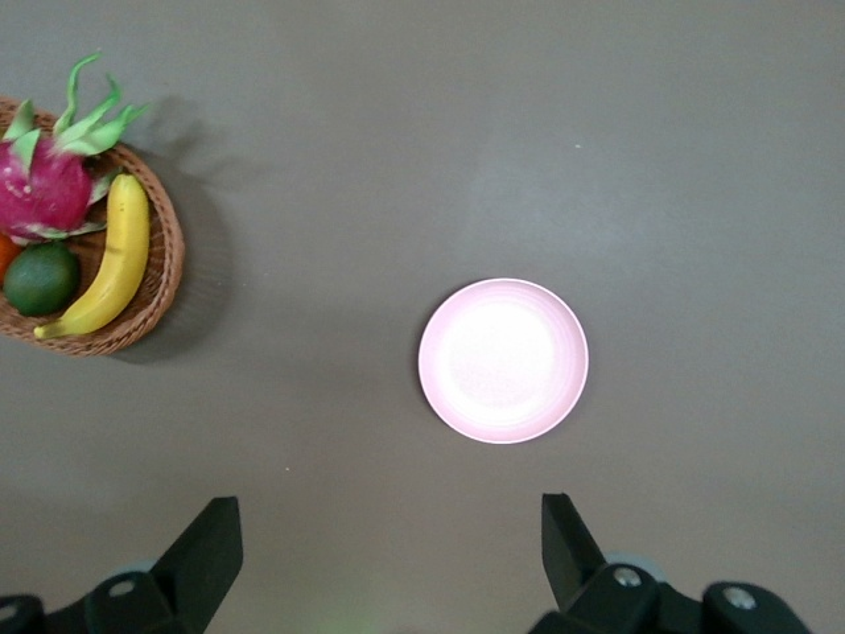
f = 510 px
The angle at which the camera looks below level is 82 deg.
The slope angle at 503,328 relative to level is 3 deg.
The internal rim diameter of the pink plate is 18 cm.
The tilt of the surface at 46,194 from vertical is 37 deg.
